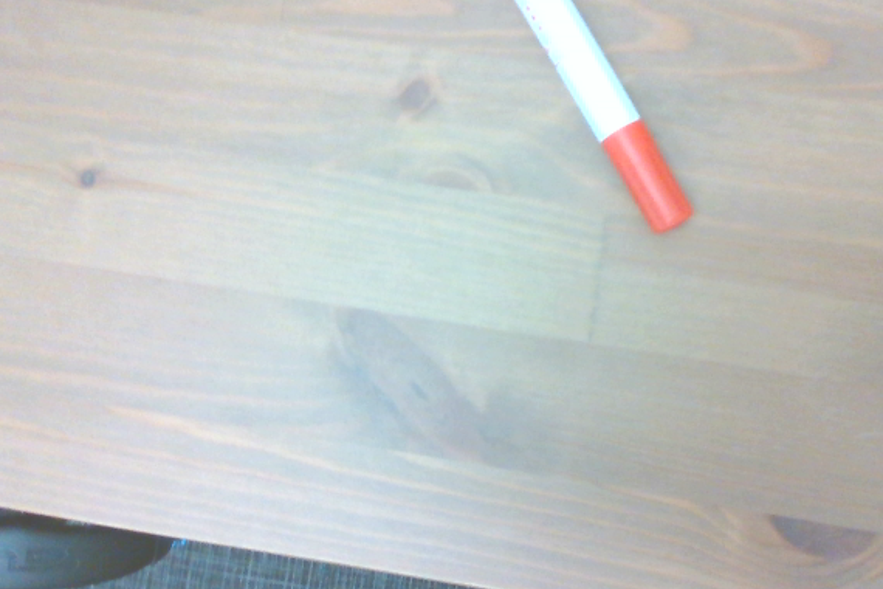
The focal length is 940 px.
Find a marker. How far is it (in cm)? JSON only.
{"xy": [584, 73], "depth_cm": 30.5}
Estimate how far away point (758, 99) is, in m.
0.32
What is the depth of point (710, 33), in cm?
31.8
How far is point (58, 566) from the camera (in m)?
0.41
